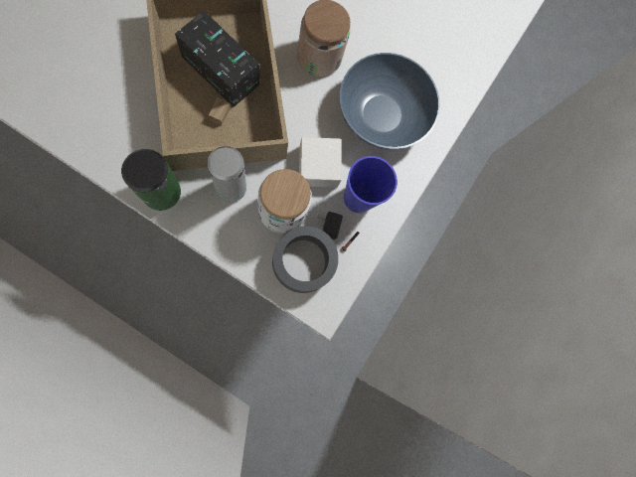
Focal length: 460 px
### Measure the point at (54, 170) to the jar at (283, 200), straight line.
The estimated distance from the jar at (283, 200) to the point at (54, 170) is 125.2 cm.

### the can at (228, 173) or the charger at (331, 224) nearer to camera
The nearer to the camera, of the can at (228, 173) and the charger at (331, 224), is the can.

### i need the depth for the jar at (283, 200)
Along the camera's viewing axis, the jar at (283, 200) is 70.3 cm out.

### Quick one: depth of the point at (448, 427)?
The distance between the lens and the point at (448, 427) is 81.6 cm.

### How far is the point at (188, 31) from me, looking through this camera?
The camera depth at the point at (188, 31) is 77.3 cm.

